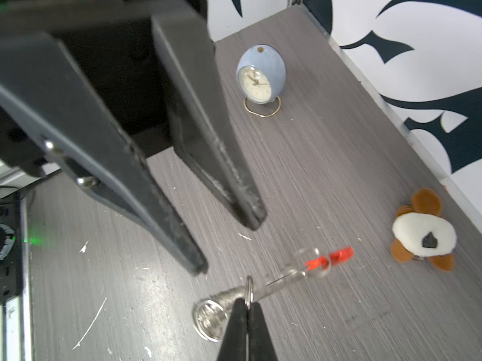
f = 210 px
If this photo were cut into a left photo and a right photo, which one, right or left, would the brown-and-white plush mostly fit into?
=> right
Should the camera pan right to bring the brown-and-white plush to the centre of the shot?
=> yes
